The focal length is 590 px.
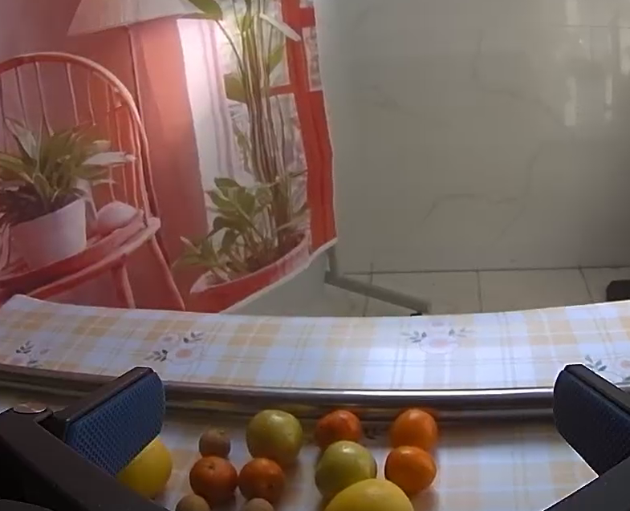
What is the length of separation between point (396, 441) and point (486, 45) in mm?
1178

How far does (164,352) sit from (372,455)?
0.981ft

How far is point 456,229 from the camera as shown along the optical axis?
62.28 inches

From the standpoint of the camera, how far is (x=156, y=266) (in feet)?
3.604

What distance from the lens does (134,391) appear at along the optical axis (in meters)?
0.116

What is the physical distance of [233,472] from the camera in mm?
442

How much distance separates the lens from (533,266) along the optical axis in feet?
5.234

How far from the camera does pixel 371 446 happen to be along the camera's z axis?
1.568 feet

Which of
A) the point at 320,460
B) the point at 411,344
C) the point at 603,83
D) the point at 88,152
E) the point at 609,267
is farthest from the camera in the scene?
the point at 609,267

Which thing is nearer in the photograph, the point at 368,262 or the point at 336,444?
the point at 336,444

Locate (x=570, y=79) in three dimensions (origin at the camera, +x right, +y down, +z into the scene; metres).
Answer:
(0.637, -0.440, 1.365)

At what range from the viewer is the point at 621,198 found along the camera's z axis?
4.812 feet

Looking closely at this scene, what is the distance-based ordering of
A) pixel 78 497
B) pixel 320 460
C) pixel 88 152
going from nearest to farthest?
pixel 78 497 → pixel 320 460 → pixel 88 152

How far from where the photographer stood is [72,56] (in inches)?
34.05

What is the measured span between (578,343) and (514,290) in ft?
3.367

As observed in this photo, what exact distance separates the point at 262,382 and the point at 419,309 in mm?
980

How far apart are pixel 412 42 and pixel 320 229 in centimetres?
51.0

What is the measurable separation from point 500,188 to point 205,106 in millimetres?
814

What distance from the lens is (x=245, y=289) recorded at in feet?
4.224

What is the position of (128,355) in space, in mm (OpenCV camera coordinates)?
(-206, 111, 636)

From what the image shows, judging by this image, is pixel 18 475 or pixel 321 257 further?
pixel 321 257

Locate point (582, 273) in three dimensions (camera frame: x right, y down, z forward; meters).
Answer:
(0.741, 0.056, 1.556)

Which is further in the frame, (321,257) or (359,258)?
(359,258)
